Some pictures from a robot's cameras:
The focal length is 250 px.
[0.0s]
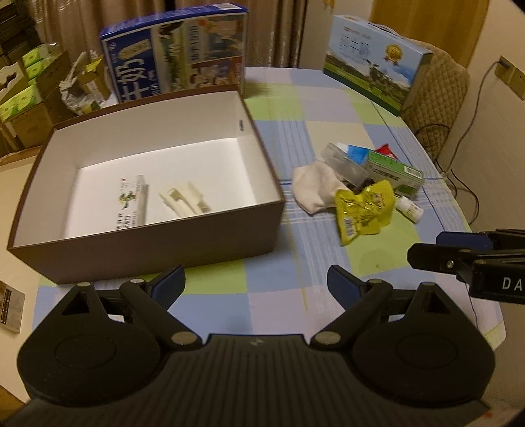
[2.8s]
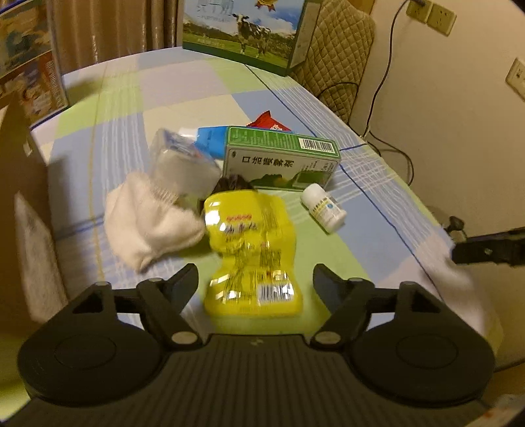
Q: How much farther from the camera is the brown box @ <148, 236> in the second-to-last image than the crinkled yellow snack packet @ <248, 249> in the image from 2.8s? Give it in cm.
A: 4 centimeters.
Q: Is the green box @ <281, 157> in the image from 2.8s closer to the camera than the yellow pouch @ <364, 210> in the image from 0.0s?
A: Yes.
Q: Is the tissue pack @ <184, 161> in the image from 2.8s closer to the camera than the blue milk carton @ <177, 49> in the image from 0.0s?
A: Yes.
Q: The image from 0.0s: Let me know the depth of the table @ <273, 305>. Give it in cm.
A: 29 centimeters.
